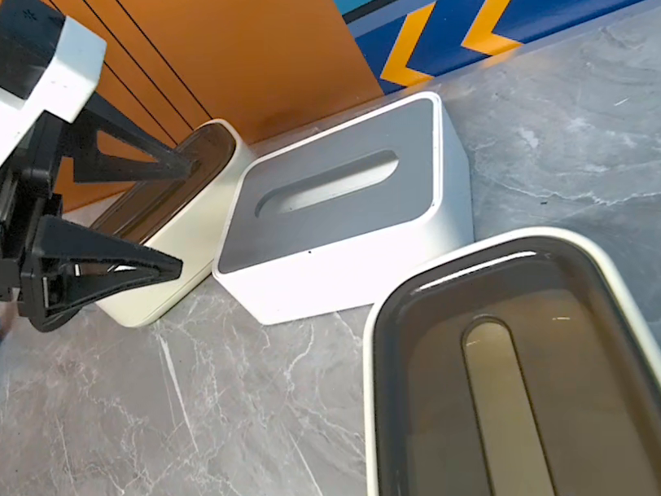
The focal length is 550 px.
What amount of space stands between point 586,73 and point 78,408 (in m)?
0.51

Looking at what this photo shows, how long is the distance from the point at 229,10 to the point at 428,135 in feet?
0.90

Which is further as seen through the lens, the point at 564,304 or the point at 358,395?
the point at 358,395

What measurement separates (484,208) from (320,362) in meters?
0.15

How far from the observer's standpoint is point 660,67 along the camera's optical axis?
39.7 cm

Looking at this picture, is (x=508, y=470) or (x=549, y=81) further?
(x=549, y=81)

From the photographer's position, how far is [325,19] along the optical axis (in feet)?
1.74

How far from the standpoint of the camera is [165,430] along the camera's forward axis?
0.43 m

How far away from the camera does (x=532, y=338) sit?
9.97 inches

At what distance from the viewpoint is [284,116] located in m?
0.63

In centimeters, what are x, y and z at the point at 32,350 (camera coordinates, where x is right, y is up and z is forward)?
(-34.9, -11.1, 61.1)

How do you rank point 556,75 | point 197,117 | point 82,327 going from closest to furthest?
point 556,75, point 82,327, point 197,117

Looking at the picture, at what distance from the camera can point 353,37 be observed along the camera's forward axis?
0.54 meters

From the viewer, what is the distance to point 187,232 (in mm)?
483

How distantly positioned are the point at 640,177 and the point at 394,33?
0.27m

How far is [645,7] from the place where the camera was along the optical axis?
449mm

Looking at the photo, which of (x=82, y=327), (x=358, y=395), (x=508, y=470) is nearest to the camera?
(x=508, y=470)

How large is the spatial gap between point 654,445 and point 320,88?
18.27 inches

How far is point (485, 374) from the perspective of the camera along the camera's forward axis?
256 millimetres

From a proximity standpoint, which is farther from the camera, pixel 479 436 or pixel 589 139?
pixel 589 139

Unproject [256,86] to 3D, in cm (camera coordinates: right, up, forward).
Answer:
(-8.7, 17.0, 60.2)

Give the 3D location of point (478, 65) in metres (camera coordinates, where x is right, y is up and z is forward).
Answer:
(0.131, 0.157, 0.510)

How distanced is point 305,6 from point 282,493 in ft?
1.32
